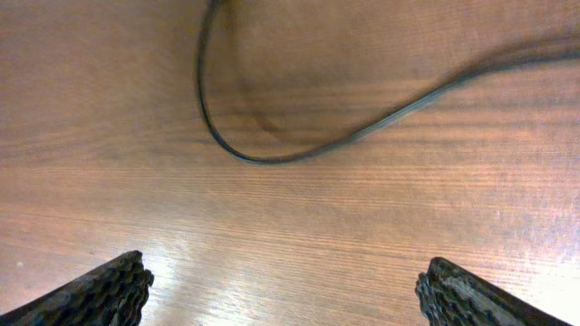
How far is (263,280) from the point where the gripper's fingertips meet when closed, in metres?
0.13

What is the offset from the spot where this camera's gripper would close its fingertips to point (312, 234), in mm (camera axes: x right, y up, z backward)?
(17, -14, -104)

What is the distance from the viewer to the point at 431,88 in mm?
165

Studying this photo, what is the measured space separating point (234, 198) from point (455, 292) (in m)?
0.17

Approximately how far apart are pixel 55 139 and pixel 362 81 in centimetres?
32.3

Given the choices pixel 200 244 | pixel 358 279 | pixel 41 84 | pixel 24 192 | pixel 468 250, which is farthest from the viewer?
pixel 24 192

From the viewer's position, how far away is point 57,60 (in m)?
0.30

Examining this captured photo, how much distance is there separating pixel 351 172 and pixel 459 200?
6.2cm

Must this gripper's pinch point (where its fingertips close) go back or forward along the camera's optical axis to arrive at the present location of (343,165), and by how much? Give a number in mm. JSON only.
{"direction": "forward", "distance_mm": 93}

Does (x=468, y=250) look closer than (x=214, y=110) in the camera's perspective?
Yes

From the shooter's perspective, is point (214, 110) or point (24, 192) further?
point (24, 192)

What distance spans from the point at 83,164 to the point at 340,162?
0.861 feet

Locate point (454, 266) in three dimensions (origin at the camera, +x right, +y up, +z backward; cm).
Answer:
(4.7, -2.9, -8.1)

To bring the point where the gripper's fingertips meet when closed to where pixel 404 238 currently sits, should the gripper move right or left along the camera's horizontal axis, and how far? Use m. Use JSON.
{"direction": "right", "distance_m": 0.070}

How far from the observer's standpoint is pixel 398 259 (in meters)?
0.18

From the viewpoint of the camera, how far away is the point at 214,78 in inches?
8.85

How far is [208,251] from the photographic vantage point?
0.773 ft

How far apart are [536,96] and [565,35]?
0.03m

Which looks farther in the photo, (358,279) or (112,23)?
(112,23)

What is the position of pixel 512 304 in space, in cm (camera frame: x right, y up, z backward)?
(4.8, -3.0, -6.2)

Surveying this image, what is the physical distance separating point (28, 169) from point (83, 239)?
0.12 metres

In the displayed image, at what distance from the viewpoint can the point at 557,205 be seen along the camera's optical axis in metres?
0.14

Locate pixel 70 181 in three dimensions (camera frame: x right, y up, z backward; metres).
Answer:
(-0.228, -0.020, -0.306)

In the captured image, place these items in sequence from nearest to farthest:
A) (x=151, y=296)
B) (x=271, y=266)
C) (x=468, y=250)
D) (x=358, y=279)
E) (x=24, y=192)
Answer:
(x=468, y=250), (x=358, y=279), (x=271, y=266), (x=151, y=296), (x=24, y=192)

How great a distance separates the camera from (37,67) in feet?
1.05

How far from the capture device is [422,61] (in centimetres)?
16.6

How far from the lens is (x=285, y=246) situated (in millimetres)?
208
